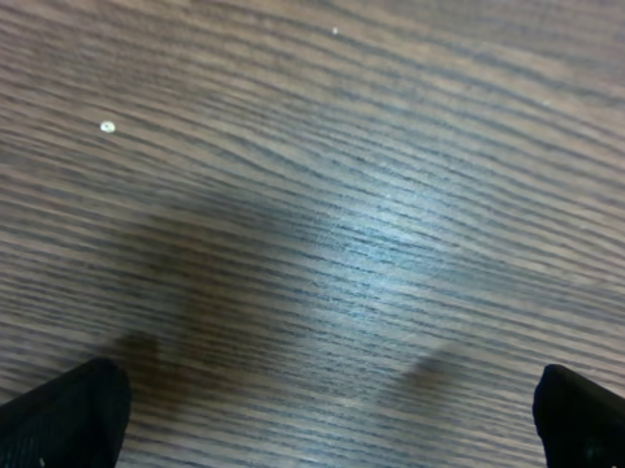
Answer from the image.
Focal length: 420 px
Query: Where along the depth axis is the surface at column 310, row 321, counting from the camera in centimeters? Roughly is fine.
Result: 13 centimeters
Query: Where along the depth axis is the surface at column 248, row 157, counting from the camera in centimeters? Roughly is fine.
Result: 13 centimeters
Query: Where along the depth axis is the surface at column 305, row 46, counting from the camera in centimeters? Roughly is fine.
Result: 13 centimeters
Query: Where along the depth axis is the surface at column 99, row 402, counting from the camera in centimeters? Roughly is fine.
Result: 9 centimeters
Query: Where along the depth axis is the surface at column 613, row 246, counting from the camera in centimeters? Roughly is fine.
Result: 14 centimeters
Query: Where along the depth axis is the surface at column 64, row 213, counting from the camera in centimeters? Roughly is fine.
Result: 12 centimeters
